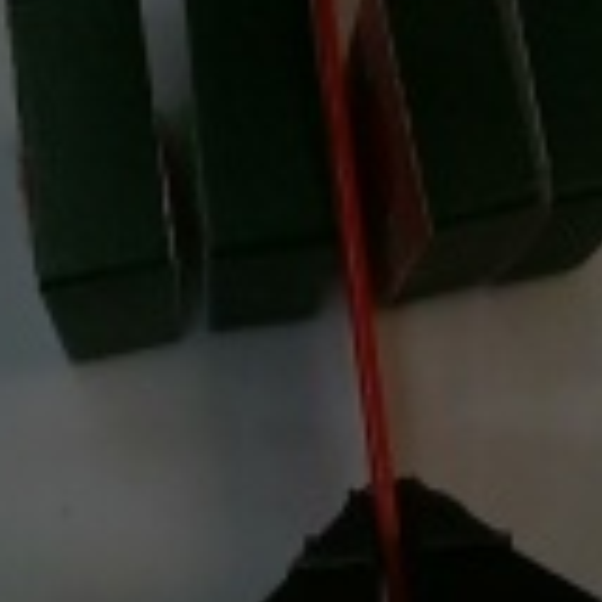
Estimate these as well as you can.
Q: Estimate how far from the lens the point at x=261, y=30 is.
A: 137mm
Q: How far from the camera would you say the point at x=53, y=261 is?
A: 128mm
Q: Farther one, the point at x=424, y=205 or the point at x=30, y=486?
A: The point at x=30, y=486
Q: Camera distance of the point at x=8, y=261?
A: 161mm
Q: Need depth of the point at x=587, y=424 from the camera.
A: 163mm
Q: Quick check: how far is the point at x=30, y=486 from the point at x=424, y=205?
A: 77mm
